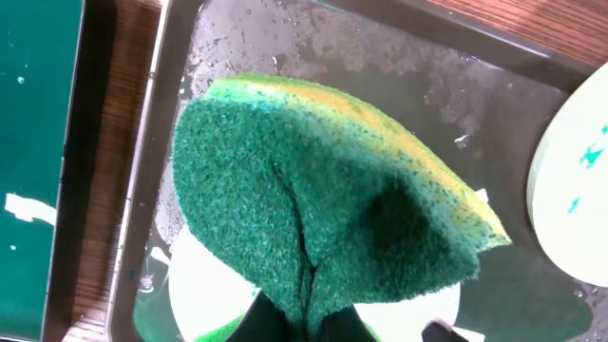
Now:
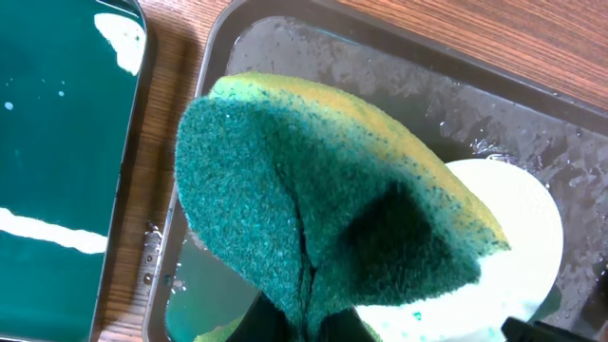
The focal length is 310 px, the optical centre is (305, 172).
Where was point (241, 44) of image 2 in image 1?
[206, 11]
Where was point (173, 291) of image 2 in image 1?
[140, 288]
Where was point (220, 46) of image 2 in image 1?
[183, 14]
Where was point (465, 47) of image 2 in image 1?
[474, 13]
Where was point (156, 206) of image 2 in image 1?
[119, 195]
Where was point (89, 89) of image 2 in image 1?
[44, 65]
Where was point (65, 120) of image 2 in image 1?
[20, 99]
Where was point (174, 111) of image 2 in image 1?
[136, 90]
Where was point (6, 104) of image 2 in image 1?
out of view
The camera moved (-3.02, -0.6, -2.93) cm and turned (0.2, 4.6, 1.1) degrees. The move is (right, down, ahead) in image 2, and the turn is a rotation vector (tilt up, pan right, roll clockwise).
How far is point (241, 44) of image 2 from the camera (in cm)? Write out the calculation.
Match in image 1: (206, 11)
Lens distortion: small
Without the rotation = (206, 11) rotated by (-0.2, -4.6, -1.1) degrees = (175, 10)
Disparity in x = 175 - 241 = -66 px
Pixels from centre = 175 - 305 = -130 px
Depth = (focal length * move right - pixels from centre * move ahead) / disparity = (310 * (-3.02) - (-130) * (-2.93)) / (-66) = (-936.2 - 380.9) / (-66) = -1317.1 / (-66) = 20.0 cm
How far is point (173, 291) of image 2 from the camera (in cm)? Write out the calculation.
Match in image 1: (140, 288)
Lens distortion: small
Without the rotation = (140, 288) rotated by (-0.2, -4.6, -1.1) degrees = (109, 298)
Disparity in x = 109 - 173 = -64 px
Pixels from centre = 109 - 305 = -196 px
Depth = (focal length * move right - pixels from centre * move ahead) / disparity = (310 * (-3.02) - (-196) * (-2.93)) / (-64) = (-936.2 - 574.28) / (-64) = -1510.48 / (-64) = 23.6 cm
